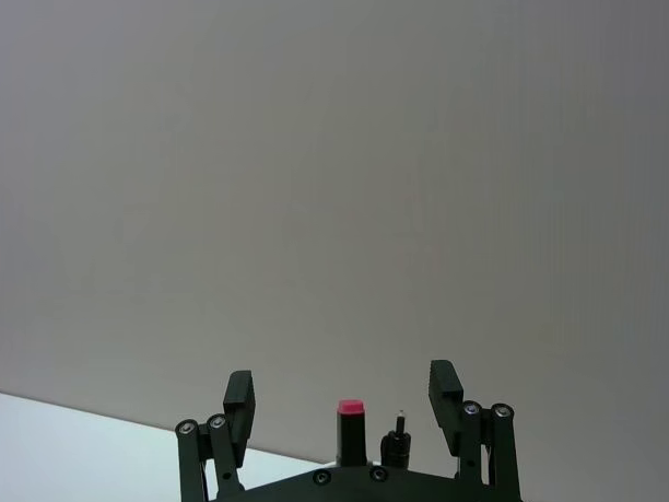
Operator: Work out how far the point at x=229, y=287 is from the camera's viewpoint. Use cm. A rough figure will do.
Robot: About 34 cm
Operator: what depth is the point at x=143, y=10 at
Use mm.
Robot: About 269 mm
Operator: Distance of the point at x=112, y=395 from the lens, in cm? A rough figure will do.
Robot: About 48 cm
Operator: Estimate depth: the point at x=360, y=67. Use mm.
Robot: About 234 mm
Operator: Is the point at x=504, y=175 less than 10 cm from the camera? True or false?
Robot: False
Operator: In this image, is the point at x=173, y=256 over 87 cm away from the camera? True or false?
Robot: False
